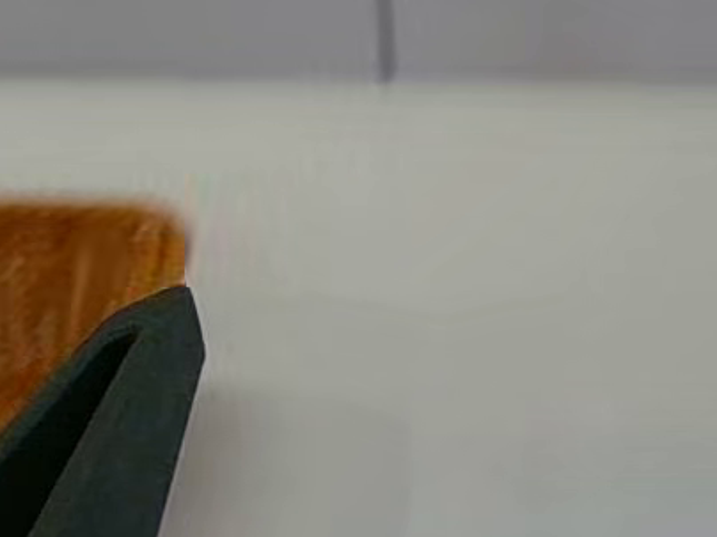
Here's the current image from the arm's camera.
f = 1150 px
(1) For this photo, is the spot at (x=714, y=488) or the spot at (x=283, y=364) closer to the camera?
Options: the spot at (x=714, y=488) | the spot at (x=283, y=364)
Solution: the spot at (x=714, y=488)
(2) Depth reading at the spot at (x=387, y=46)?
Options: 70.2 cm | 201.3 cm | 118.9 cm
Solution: 70.2 cm
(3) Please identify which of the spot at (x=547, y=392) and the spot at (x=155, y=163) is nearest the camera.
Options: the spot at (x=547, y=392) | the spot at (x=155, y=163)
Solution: the spot at (x=547, y=392)
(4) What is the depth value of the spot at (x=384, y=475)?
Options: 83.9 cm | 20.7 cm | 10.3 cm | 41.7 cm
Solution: 41.7 cm
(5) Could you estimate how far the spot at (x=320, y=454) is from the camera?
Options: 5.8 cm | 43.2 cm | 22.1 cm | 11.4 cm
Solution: 43.2 cm
